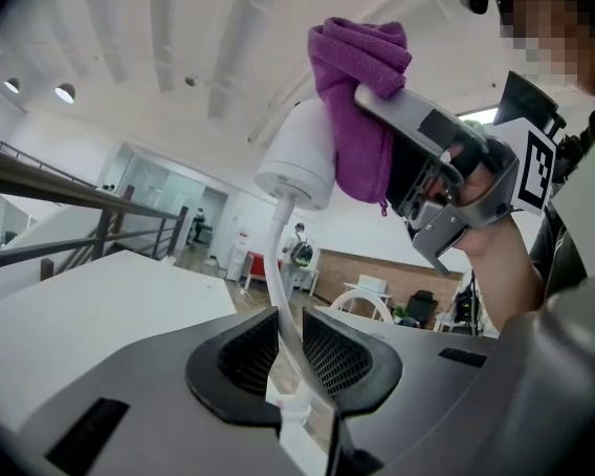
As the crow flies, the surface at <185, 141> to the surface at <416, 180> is 4.87 metres.
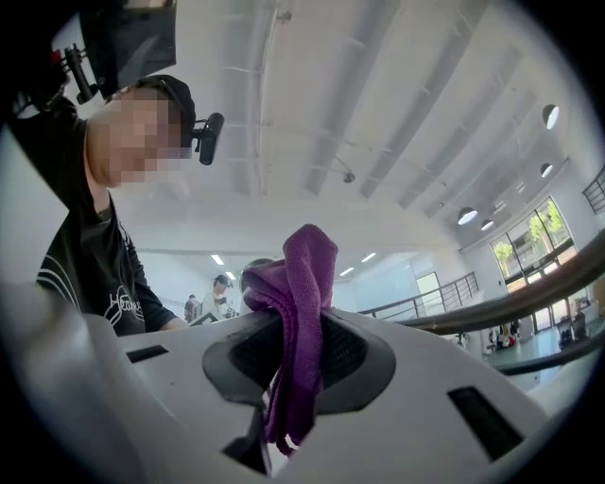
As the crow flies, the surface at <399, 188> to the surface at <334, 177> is 2.05 metres.
